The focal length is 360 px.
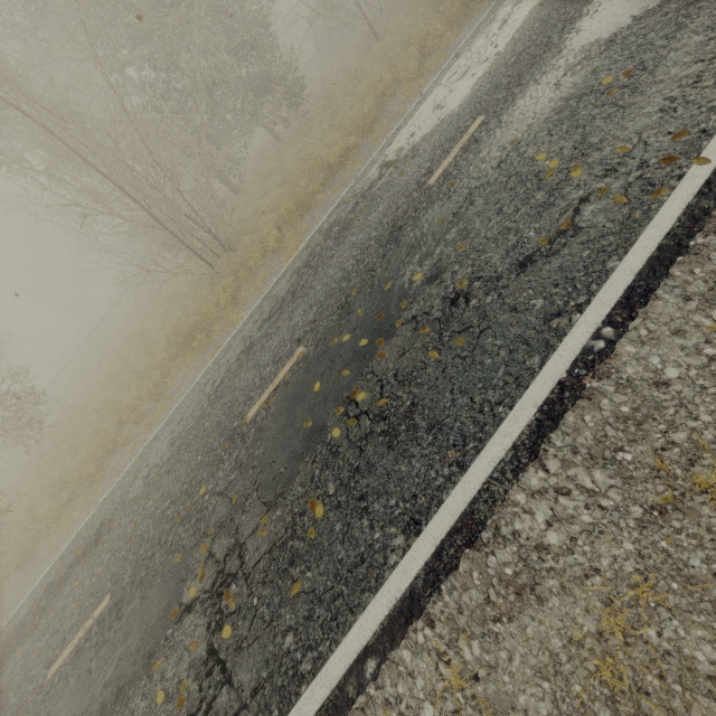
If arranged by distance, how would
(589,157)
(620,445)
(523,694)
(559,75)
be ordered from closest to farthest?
(523,694) → (620,445) → (589,157) → (559,75)

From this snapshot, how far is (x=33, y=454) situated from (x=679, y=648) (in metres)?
24.1

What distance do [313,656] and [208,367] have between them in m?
6.88

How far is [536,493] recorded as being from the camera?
2764mm

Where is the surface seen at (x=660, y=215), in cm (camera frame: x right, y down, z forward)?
(269, -127, 319)

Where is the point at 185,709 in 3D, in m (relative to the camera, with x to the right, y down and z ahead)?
(-1.75, 3.56, 3.62)

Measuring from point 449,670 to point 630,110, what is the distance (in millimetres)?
5714

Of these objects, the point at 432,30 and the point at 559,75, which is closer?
the point at 559,75

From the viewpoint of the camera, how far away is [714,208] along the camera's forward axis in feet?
9.91

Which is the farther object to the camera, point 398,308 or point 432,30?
point 432,30

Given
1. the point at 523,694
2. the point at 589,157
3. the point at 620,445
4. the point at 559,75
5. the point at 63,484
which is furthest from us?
the point at 63,484

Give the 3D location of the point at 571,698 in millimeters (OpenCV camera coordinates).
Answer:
(1259, 2013, 2115)

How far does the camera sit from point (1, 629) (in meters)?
8.40

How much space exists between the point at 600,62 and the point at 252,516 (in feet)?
24.6

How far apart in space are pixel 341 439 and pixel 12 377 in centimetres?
1708

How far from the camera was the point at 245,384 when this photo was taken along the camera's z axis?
659 centimetres

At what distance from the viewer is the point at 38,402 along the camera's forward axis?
14.3 m

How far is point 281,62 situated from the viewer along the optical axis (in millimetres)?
16297

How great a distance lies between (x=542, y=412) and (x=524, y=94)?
5.39 metres

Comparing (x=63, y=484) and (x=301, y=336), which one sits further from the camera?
(x=63, y=484)

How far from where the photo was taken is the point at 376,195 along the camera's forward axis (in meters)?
7.35

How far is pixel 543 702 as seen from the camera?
85.9 inches
